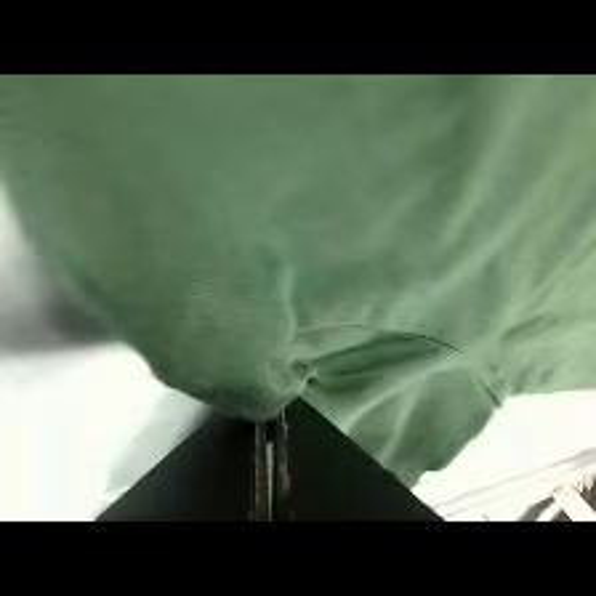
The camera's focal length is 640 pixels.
Is it pixel [43, 344] or pixel [33, 490] that's closer to the camera? Reply in plain English.
Answer:
In this photo, of pixel [43, 344] and pixel [33, 490], the one closer to the camera is pixel [43, 344].
how far away is pixel [110, 371] from the camera in this shot
(Unit: inches) Round it. Reply in plain English.
Answer:
Along the camera's viewing axis, pixel [110, 371] is 6 inches out.
What's the distance from my viewpoint to pixel [17, 421] (inches)? Round it. Reply in plain English.
Answer:
From where the picture was taken, pixel [17, 421] is about 6 inches away.
